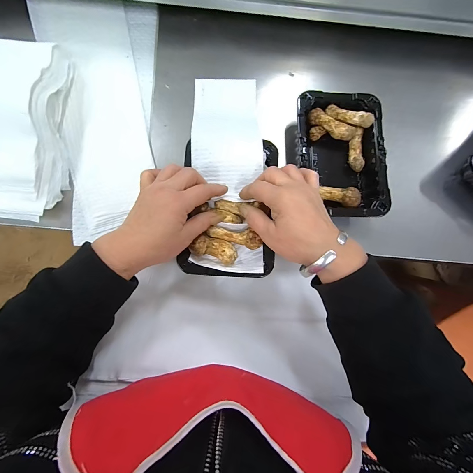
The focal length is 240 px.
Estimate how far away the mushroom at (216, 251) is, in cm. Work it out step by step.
Opposite edges: (192, 242), (237, 257)
Actual span ≈ 6.1 cm
Span in the image = √((237 - 192)² + (257 - 242)²) = 47 px
Distance from the camera = focal length × actual span / span in the image = 240 × 6.1 / 47 = 31.1 cm
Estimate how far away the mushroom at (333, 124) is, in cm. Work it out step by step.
Opposite edges: (309, 112), (354, 135)
Actual span ≈ 7.7 cm
Span in the image = √((354 - 309)² + (135 - 112)²) = 51 px
Distance from the camera = focal length × actual span / span in the image = 240 × 7.7 / 51 = 36.2 cm
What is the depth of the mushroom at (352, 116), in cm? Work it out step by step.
Opposite edges: (324, 111), (374, 122)
Actual span ≈ 7.5 cm
Span in the image = √((374 - 324)² + (122 - 111)²) = 51 px
Distance from the camera = focal length × actual span / span in the image = 240 × 7.5 / 51 = 35.3 cm
